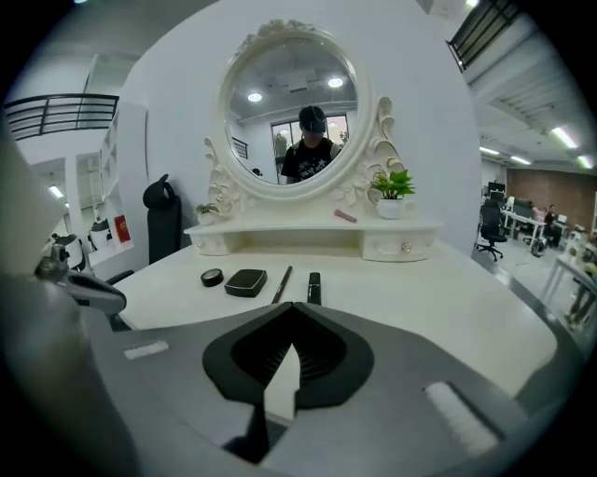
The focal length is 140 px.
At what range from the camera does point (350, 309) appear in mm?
182

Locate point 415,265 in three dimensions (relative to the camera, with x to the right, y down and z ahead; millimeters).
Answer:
(259, 68, 248)

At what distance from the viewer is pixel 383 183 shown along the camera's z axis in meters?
0.266

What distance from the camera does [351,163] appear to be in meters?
0.330

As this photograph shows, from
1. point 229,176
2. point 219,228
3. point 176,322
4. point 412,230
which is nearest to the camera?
point 176,322

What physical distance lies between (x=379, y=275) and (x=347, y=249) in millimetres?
132

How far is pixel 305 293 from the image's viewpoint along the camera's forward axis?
227 millimetres

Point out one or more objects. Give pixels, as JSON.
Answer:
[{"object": "oval mirror", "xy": [294, 116]}]

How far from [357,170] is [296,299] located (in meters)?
0.347

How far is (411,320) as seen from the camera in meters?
0.140

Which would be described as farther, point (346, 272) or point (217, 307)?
point (346, 272)

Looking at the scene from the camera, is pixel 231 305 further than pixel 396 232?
No

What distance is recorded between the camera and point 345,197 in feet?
1.227

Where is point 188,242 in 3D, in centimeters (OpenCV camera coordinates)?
(-64.5, 4.9, 72.9)

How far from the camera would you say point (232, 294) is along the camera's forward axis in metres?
0.232

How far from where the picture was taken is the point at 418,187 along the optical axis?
1.016 feet

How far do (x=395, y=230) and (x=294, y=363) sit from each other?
0.940ft

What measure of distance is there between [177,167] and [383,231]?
99.1cm
